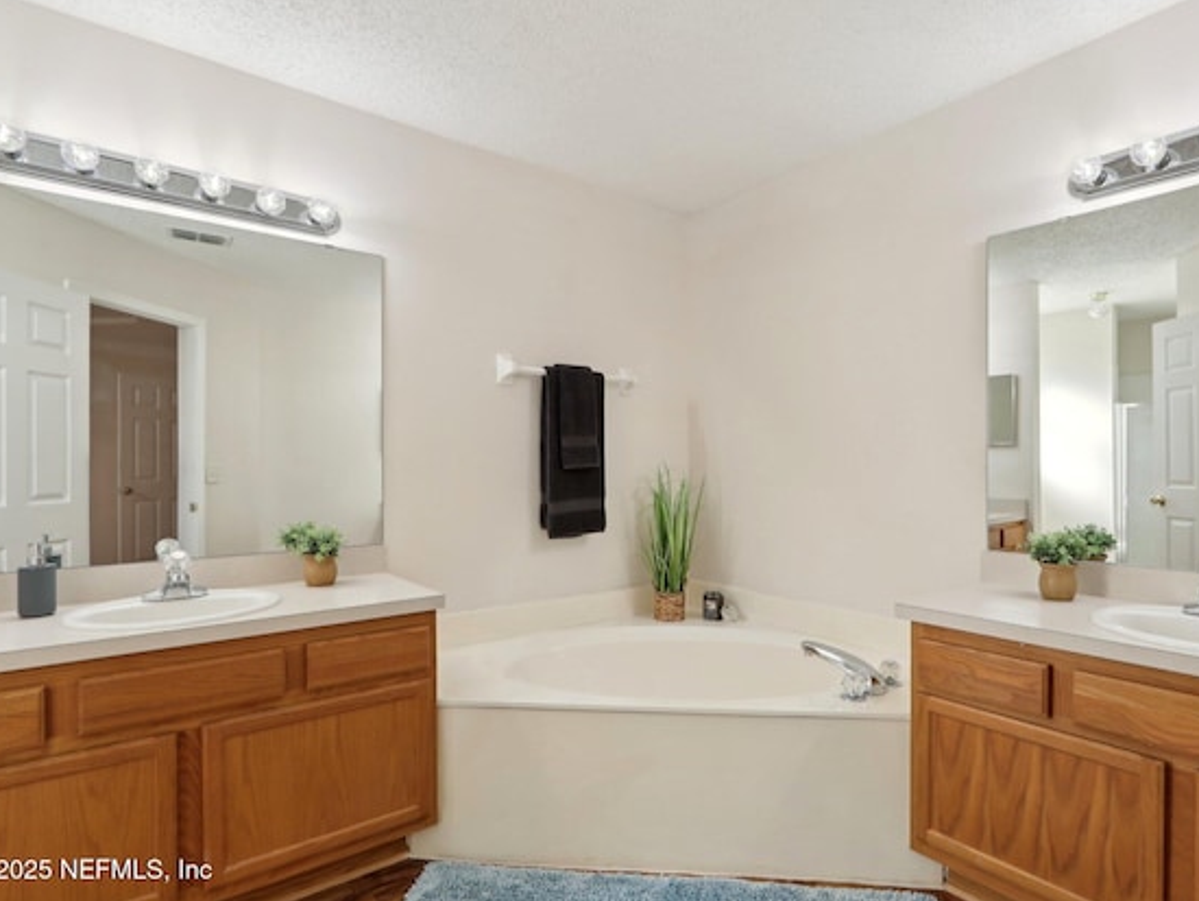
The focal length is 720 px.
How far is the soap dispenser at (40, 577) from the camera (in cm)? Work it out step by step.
Edge pixels: (45, 536), (44, 617)
Actual size ≈ 20.7 cm
Size in pixels = √((45 − 44)² + (617 − 536)²) = 81 px
Distance = focal length × actual size / size in pixels = 720 × 20.7 / 81 = 184.0 cm
